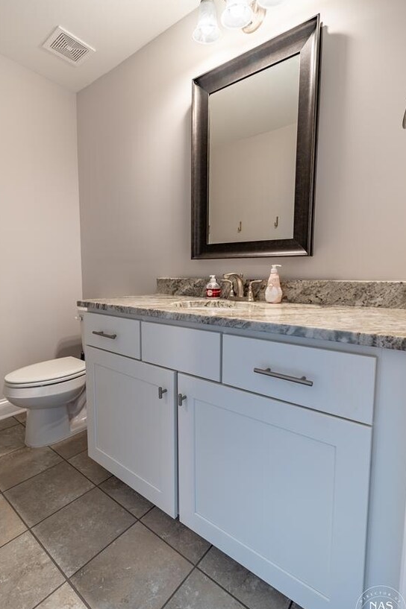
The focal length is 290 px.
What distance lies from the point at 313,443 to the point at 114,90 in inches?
90.6

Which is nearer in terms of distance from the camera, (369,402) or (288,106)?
(369,402)

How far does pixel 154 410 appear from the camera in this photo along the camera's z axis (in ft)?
3.43

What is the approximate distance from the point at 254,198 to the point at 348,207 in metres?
0.42

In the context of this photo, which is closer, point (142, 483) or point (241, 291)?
point (142, 483)

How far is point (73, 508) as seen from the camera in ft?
3.94

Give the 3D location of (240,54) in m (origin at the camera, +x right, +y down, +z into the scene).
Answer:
(0.17, -1.15, 1.29)

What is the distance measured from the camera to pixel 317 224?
118 cm

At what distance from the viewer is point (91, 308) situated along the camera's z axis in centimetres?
124

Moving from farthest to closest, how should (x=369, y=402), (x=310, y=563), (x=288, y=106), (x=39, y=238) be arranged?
(x=39, y=238) → (x=288, y=106) → (x=310, y=563) → (x=369, y=402)

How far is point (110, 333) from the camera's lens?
3.85 ft

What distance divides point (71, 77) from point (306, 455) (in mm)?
2620

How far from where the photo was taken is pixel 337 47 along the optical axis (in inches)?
42.2

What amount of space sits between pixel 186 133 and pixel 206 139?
0.55 feet

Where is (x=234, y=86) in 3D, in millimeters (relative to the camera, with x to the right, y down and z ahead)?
(149, -1035, 1336)

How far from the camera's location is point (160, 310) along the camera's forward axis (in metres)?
0.96

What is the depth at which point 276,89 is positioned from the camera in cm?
122

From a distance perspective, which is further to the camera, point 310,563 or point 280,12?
point 280,12

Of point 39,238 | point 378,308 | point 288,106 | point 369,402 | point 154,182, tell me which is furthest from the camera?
point 39,238

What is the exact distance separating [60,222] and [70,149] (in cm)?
57

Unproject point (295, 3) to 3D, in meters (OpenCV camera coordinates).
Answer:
(0.38, -1.23, 1.15)

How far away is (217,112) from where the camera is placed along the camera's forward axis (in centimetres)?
141

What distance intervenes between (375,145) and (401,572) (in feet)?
4.01
